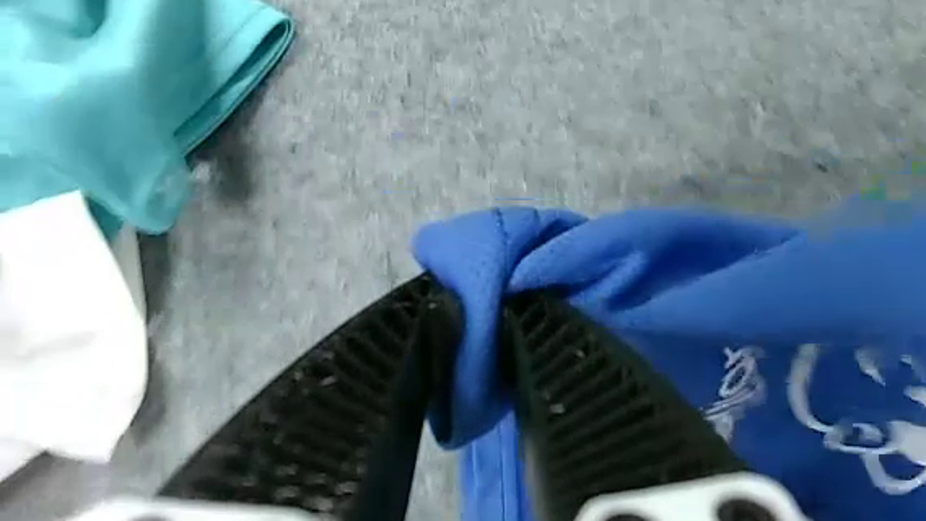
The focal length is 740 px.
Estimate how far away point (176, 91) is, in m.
0.26
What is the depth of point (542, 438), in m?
0.09
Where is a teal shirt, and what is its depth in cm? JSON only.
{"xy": [114, 61], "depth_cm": 24.0}
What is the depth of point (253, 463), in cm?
8.5
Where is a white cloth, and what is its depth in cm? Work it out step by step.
Location: (57, 339)
Endpoints: (74, 194), (74, 456)
Apparent span = 456 − 194 = 262 px
Real span ≈ 8.7 cm
Depth = focal length × real span ÷ apparent span = 740 × 8.7 ÷ 262 = 24.6 cm
